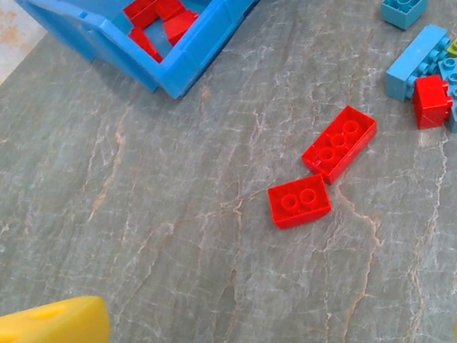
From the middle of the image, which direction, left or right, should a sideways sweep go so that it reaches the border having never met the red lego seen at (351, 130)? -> Left
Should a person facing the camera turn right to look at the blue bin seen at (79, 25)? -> Yes
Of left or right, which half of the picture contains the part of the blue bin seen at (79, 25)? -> Left
